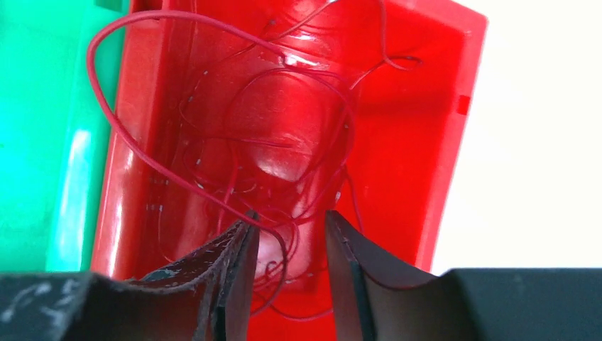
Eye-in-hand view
| the teal plastic tub seen at (53,122) L/R of the gripper | Left |
| forward distance from the jaw tips along the gripper's axis to the teal plastic tub seen at (53,122) | 3 cm |
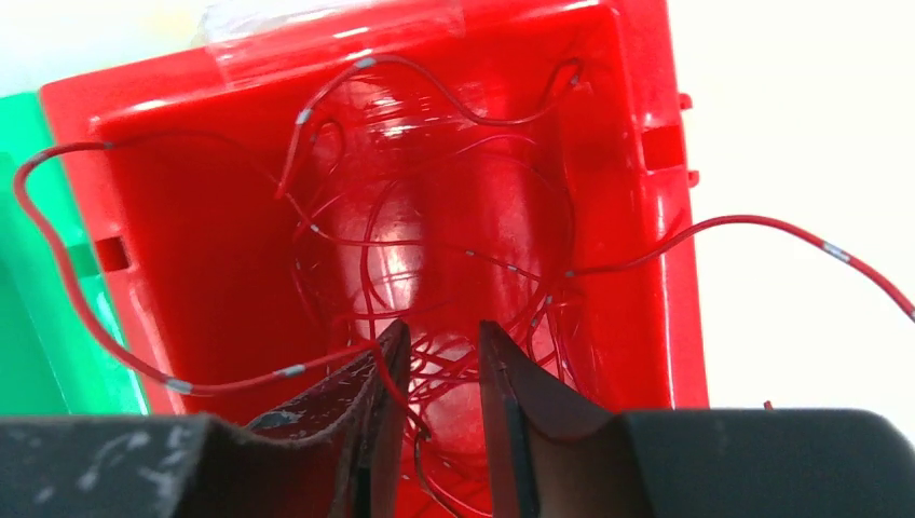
| the teal plastic tub seen at (62,377) L/R of the gripper | Left |
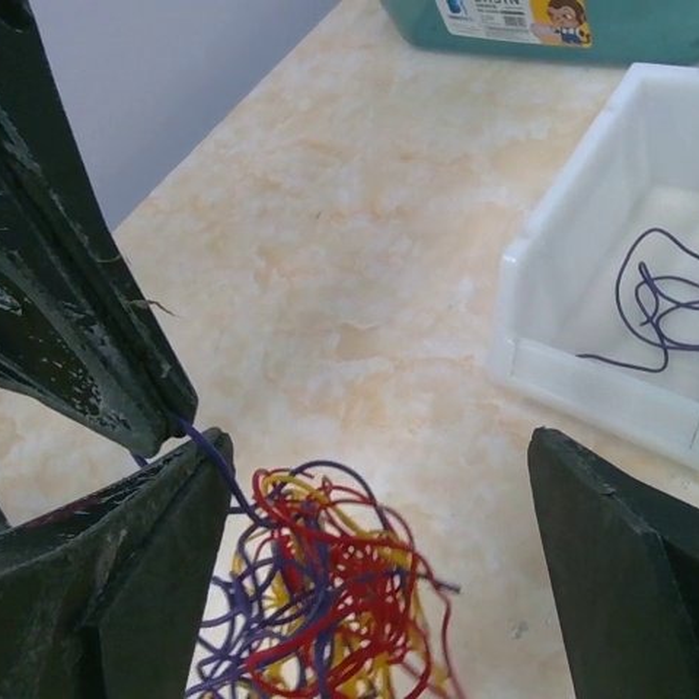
| the white bin seen at (693,123) L/R of the gripper | Right |
